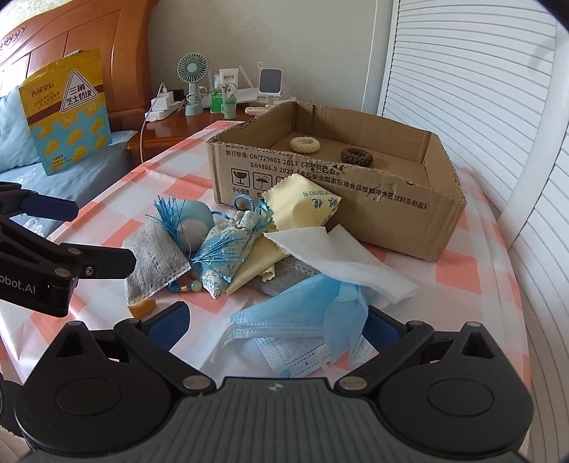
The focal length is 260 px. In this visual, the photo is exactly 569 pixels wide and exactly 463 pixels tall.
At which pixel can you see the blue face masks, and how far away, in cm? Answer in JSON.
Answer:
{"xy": [302, 320], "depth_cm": 17.1}

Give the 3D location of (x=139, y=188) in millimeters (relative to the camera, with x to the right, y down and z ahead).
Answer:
(-189, -78, 329)

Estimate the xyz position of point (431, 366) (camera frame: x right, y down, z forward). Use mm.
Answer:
(41, 32, 55)

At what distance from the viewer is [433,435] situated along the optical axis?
34 mm

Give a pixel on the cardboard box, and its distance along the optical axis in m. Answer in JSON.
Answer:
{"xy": [391, 210], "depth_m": 0.219}

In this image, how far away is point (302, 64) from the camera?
2.717 feet

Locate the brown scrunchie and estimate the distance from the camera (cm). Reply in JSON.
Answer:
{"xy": [356, 155], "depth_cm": 36.8}

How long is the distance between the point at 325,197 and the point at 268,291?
9.1 cm

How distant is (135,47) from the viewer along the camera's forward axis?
58.8 cm

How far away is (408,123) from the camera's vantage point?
692 millimetres

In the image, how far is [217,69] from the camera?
0.839 m

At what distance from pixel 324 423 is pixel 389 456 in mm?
15

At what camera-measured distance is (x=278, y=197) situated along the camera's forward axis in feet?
0.738

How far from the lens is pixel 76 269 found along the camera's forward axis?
0.100 meters

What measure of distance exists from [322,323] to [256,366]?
54 mm

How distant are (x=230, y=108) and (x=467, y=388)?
801mm

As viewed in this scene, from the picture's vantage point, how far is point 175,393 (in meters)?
0.052

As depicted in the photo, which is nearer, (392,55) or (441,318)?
(441,318)

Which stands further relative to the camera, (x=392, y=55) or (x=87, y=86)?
(x=392, y=55)

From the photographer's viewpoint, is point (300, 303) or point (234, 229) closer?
point (300, 303)

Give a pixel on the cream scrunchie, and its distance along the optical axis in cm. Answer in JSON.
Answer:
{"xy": [305, 145], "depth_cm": 37.0}
